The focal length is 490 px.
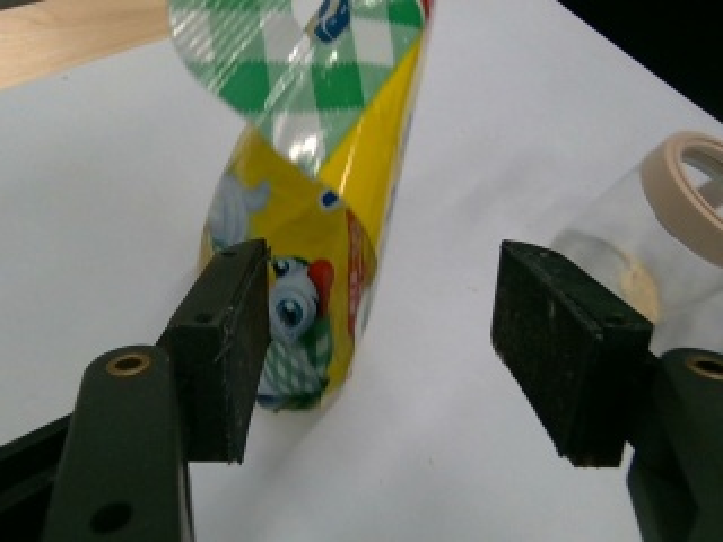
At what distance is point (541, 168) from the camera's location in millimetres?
368

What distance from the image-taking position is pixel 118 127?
0.851 feet

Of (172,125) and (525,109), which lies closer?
(172,125)

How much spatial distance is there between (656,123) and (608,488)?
35.7 centimetres

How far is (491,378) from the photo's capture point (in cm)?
25.8

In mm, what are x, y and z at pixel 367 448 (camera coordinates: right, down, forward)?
(2, 78, 216)

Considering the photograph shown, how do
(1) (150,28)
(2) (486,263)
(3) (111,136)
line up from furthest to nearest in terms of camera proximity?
(1) (150,28) → (2) (486,263) → (3) (111,136)

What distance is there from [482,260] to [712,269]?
11.2 centimetres

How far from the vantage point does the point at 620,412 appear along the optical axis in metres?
0.077

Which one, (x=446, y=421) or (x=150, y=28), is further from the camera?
(x=150, y=28)

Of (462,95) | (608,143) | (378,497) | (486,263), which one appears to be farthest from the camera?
(608,143)

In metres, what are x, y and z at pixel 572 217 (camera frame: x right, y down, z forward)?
(0.147, -0.037, 0.350)

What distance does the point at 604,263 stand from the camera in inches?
11.17

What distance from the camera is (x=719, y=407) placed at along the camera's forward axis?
64 millimetres

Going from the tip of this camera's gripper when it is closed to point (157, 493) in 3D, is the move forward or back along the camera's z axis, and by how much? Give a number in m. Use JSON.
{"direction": "back", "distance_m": 0.063}

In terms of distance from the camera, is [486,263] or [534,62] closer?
[486,263]

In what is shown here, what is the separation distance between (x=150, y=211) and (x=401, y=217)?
0.141 meters

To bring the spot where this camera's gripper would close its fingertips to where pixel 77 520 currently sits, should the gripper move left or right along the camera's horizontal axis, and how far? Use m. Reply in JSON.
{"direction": "left", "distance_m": 0.031}

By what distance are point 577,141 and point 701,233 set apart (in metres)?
0.189

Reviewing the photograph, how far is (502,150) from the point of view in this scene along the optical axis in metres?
0.363

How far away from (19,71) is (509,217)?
316 millimetres

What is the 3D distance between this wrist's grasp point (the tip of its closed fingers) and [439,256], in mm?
182

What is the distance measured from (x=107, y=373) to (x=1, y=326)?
6.49 inches

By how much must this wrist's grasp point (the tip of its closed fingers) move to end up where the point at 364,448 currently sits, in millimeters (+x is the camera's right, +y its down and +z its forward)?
(-2, 76, 104)

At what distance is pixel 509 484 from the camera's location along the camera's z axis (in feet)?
0.760

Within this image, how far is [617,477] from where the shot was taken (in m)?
0.254

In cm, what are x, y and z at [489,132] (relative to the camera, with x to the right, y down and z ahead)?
(9.4, -10.3, 37.0)
